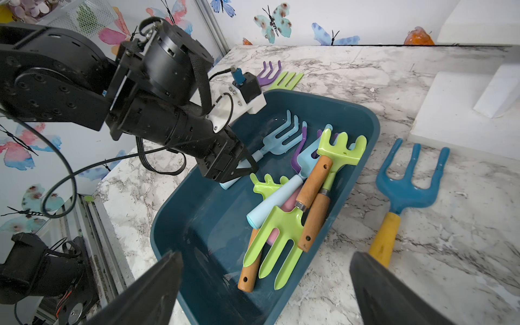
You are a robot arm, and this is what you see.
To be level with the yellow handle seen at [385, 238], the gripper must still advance 100mm.
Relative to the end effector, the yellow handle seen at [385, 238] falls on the right.
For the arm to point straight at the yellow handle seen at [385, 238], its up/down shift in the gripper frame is 92mm down.
